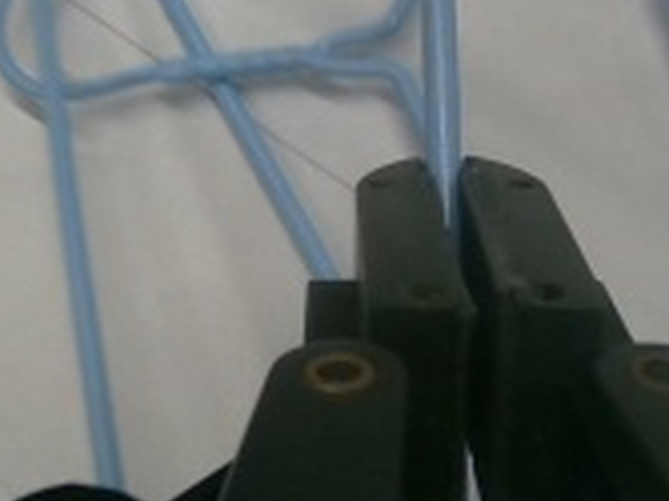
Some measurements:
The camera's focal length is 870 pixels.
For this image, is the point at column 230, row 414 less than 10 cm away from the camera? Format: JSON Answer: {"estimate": false}
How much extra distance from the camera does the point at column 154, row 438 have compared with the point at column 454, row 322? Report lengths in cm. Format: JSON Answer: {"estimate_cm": 10.2}
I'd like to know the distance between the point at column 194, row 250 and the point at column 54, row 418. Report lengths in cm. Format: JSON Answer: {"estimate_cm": 4.5}
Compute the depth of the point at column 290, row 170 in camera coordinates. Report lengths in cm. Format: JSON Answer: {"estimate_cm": 19.1}
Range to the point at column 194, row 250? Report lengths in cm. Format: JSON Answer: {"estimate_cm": 19.1}
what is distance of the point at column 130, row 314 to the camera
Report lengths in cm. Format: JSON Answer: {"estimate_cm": 18.9}
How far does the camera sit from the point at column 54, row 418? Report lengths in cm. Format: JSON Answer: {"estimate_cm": 18.6}
